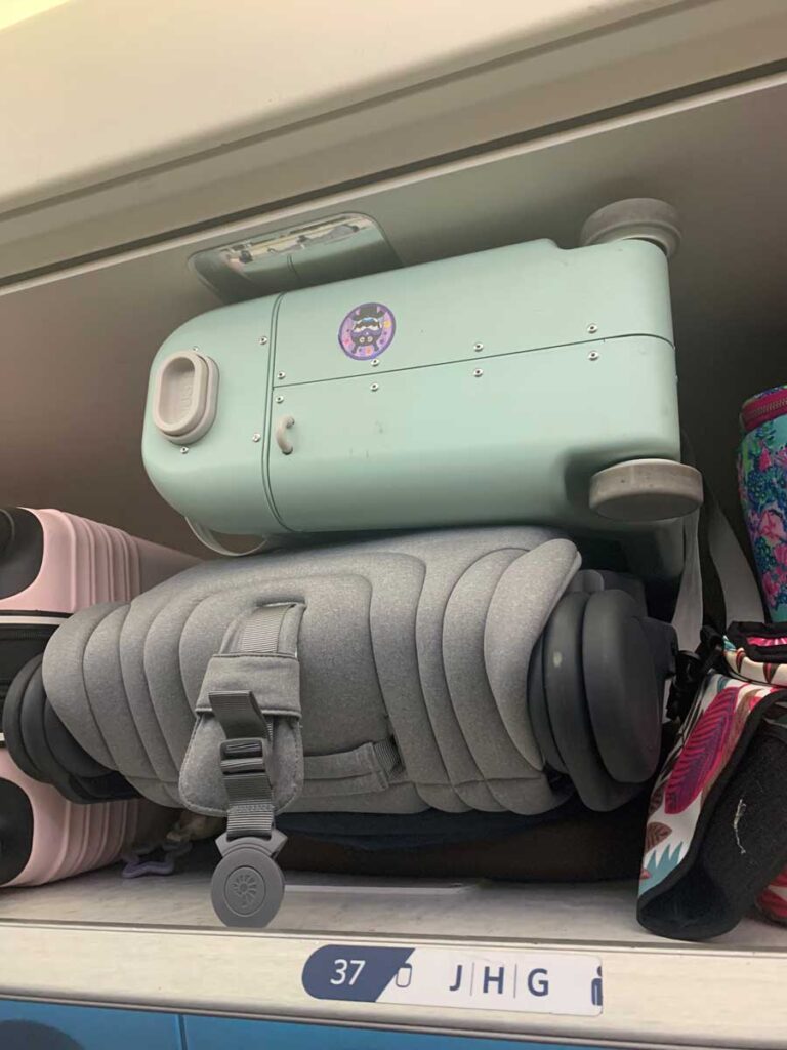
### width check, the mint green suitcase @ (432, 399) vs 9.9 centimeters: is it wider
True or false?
True

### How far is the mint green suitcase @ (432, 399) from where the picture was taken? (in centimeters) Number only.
93

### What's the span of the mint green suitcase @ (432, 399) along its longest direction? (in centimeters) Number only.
44

